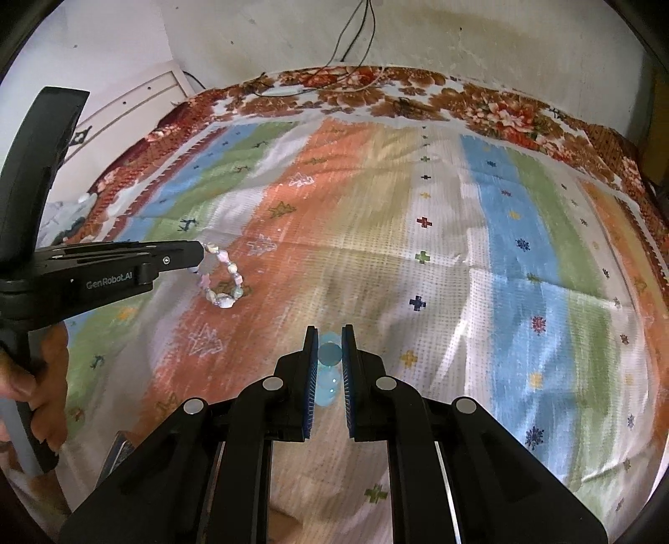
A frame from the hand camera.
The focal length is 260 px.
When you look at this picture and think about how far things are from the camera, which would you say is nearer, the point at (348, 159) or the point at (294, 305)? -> The point at (294, 305).
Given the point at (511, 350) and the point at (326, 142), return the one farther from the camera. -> The point at (326, 142).
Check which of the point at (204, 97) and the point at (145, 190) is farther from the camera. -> The point at (204, 97).
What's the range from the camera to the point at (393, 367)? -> 20.3 centimeters.
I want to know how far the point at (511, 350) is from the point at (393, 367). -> 12.0 centimeters.
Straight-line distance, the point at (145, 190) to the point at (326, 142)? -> 42.6 centimeters.
